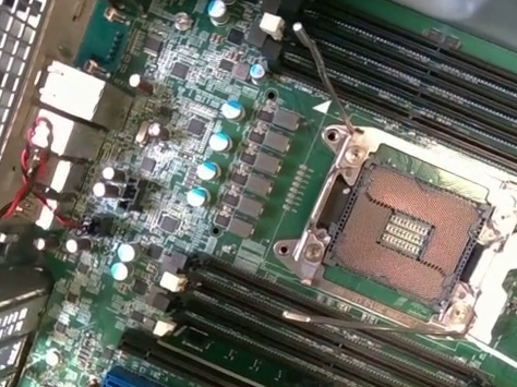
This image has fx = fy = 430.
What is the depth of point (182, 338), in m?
0.180
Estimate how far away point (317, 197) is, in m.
0.195
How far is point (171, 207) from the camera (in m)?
0.201
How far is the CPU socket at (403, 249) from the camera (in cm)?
19.4
